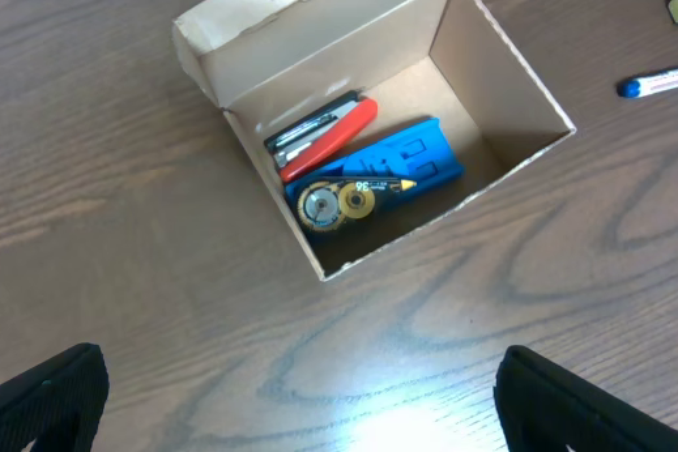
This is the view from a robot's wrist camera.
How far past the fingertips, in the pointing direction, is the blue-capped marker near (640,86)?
11.6 in more.

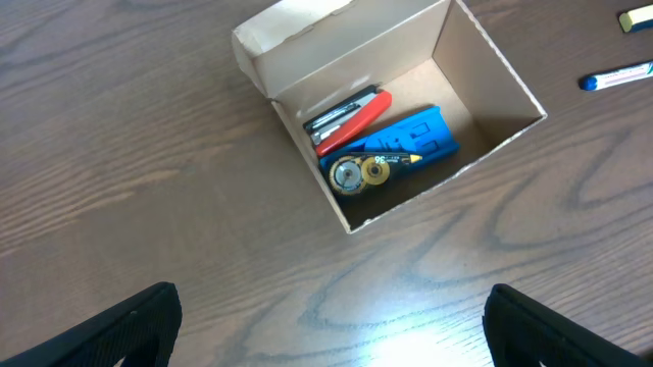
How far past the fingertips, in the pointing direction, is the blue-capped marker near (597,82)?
11.6 in more.

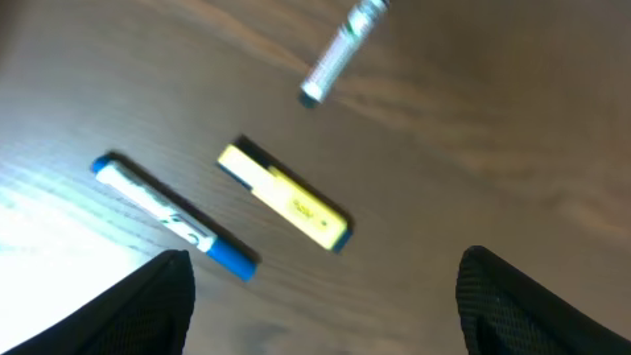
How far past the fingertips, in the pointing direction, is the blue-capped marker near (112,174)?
7.1 in more.

